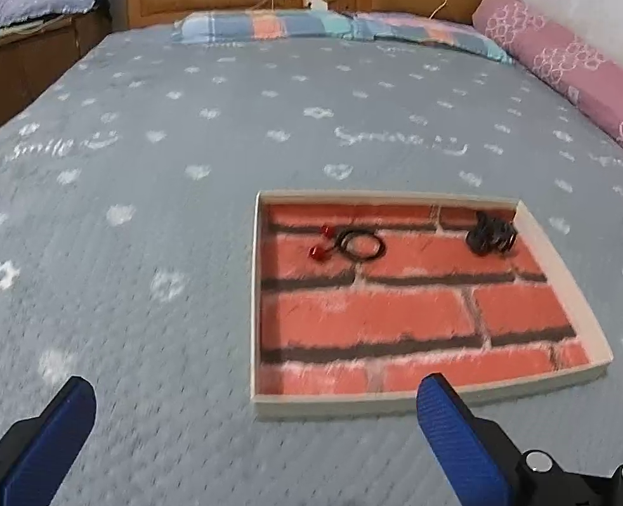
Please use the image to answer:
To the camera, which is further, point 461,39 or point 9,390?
point 461,39

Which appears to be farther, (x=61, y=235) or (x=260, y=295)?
(x=61, y=235)

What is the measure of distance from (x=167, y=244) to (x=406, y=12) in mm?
1683

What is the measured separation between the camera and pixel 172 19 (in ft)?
4.661

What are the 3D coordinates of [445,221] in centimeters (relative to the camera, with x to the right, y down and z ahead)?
(16.4, -3.9, 45.8)

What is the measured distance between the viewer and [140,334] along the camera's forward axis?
30.9 cm

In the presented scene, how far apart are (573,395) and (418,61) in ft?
3.604

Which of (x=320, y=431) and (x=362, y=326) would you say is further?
(x=362, y=326)

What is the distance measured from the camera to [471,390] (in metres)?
0.260

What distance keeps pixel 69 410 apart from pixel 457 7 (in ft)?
6.575

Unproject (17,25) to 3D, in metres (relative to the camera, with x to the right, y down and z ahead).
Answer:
(-1.194, -1.012, 1.104)

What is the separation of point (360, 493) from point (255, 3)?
1745mm

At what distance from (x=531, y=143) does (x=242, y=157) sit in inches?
23.07

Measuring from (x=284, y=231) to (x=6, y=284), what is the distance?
0.317 meters

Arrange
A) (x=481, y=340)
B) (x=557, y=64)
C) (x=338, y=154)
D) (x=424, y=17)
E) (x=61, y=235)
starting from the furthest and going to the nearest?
(x=424, y=17), (x=557, y=64), (x=338, y=154), (x=61, y=235), (x=481, y=340)

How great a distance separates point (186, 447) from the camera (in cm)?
24.1

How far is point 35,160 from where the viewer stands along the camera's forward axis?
534 mm

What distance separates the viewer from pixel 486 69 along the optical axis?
1.154 metres

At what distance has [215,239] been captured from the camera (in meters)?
0.410

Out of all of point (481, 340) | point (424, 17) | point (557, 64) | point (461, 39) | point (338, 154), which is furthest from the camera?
point (424, 17)

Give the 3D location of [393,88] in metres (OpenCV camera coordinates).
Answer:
(0.201, -0.382, 0.849)

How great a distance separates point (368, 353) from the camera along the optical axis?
316mm

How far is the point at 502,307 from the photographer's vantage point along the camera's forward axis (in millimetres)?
365
